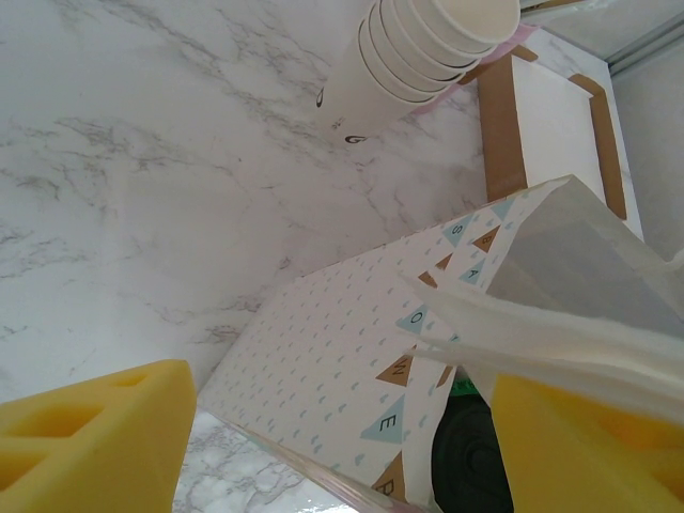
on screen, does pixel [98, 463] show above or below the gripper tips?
below
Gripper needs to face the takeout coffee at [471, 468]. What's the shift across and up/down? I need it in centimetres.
right: 7.7, down: 16.1
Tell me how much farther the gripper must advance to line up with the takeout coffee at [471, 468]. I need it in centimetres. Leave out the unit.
8.8
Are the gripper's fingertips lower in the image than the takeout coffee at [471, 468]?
no
